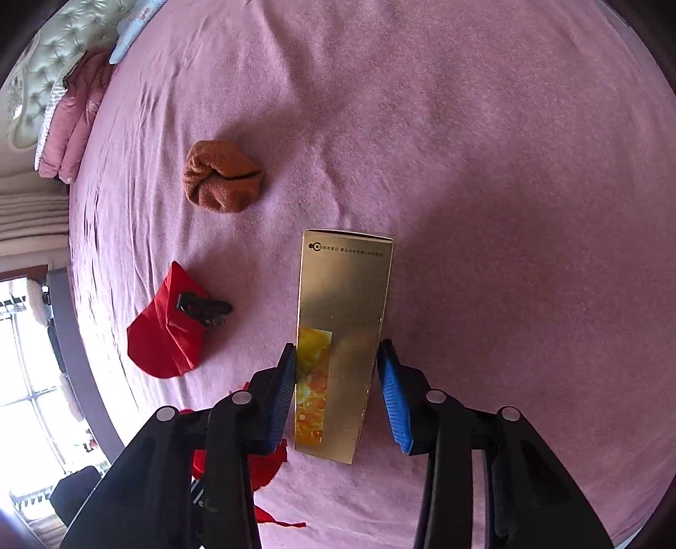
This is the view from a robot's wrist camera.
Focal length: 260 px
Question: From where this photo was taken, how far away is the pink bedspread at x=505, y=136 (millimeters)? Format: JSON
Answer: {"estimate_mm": 98}

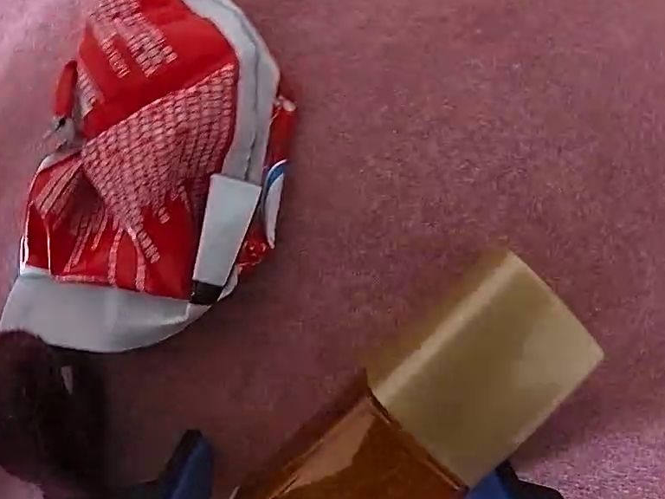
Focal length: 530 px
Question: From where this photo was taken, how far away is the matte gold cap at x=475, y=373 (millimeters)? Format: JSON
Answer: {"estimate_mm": 84}

